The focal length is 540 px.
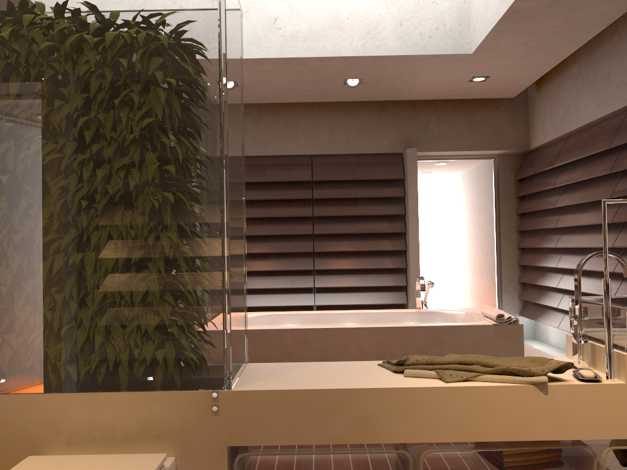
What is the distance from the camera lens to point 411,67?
457 centimetres

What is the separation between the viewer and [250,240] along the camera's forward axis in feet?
19.1

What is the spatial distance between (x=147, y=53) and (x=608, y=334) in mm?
1490

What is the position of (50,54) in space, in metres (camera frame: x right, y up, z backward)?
(-0.73, 0.50, -1.50)

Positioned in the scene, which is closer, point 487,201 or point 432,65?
point 432,65

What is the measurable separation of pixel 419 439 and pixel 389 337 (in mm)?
1864

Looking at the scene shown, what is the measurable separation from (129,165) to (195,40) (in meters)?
0.39

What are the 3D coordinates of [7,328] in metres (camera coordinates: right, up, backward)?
(-0.84, -0.26, -1.48)

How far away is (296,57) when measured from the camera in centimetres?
430

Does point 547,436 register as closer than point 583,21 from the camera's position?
Yes

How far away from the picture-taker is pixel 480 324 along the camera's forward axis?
11.0 feet

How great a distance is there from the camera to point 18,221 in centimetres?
149

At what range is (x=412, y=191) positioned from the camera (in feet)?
18.3

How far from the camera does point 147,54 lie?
4.92 ft

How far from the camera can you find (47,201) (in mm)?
1490

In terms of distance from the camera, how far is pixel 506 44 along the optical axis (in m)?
4.10

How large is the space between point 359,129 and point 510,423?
4680 millimetres

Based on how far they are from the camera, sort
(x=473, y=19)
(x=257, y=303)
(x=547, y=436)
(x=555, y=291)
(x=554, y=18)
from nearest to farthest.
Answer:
(x=547, y=436), (x=554, y=18), (x=473, y=19), (x=555, y=291), (x=257, y=303)

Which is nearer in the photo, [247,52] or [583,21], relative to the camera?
[583,21]

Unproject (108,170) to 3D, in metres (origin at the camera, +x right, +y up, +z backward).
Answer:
(-0.56, 0.18, -1.49)

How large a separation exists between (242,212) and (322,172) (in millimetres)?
4101

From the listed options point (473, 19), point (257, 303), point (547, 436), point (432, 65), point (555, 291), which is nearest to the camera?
point (547, 436)

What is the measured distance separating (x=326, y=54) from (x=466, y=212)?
2713 millimetres
